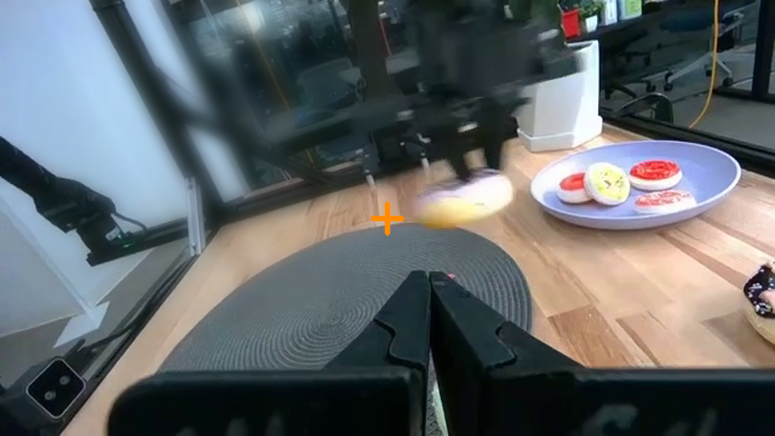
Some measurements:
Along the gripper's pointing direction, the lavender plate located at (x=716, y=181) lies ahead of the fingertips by 279 millimetres.
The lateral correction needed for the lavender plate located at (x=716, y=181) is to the right.
